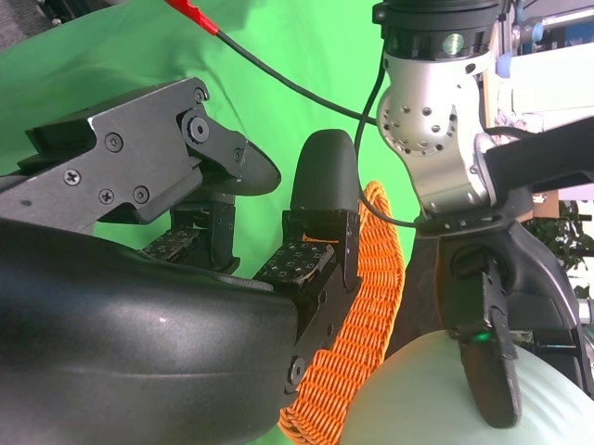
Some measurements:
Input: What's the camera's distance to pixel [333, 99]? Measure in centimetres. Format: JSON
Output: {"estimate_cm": 52.1}
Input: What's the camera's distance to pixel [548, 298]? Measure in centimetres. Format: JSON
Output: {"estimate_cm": 22.1}
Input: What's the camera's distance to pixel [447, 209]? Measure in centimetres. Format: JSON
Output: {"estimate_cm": 23.6}
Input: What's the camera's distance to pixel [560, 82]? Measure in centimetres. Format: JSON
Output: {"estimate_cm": 190.3}
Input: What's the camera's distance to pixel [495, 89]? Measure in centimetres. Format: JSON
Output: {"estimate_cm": 188.8}
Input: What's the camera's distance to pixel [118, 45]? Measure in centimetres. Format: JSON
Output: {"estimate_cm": 27.2}
